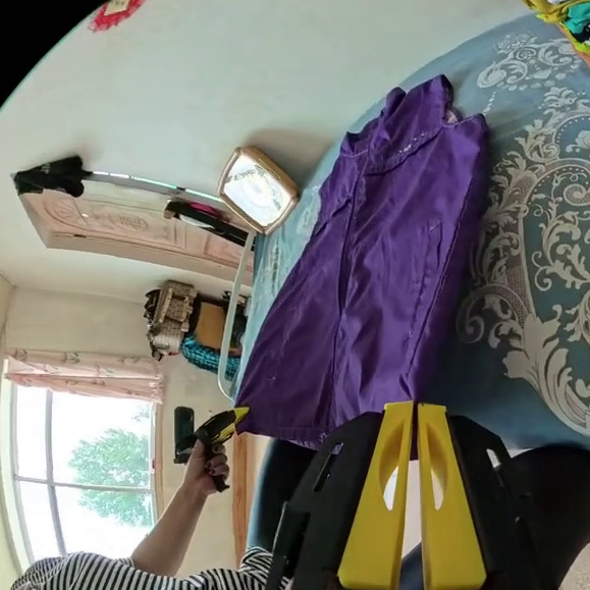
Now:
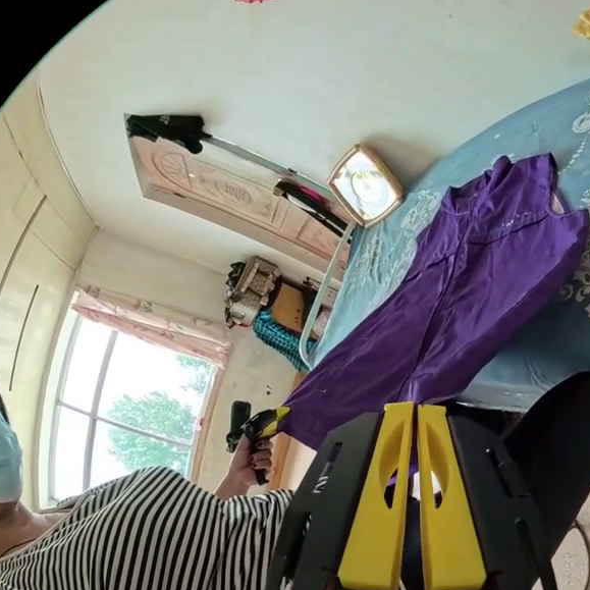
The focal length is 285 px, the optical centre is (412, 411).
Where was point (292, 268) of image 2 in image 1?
[208, 285]
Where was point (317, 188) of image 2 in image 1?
[209, 201]
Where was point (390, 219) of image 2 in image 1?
[287, 223]
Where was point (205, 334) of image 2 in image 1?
[136, 373]
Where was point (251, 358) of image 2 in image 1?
[187, 385]
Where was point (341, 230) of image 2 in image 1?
[243, 240]
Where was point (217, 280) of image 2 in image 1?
[136, 313]
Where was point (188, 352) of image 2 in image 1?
[123, 395]
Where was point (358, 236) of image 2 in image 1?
[260, 246]
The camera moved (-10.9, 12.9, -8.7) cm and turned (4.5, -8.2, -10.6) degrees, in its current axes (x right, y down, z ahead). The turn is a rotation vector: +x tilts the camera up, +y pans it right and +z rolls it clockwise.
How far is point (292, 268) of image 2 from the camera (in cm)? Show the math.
In image 1: (208, 285)
Lens distortion: too large to triangulate
Depth ≈ 215.2 cm
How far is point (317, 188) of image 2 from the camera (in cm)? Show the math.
In image 1: (209, 201)
Lens distortion: too large to triangulate
Depth ≈ 116.0 cm
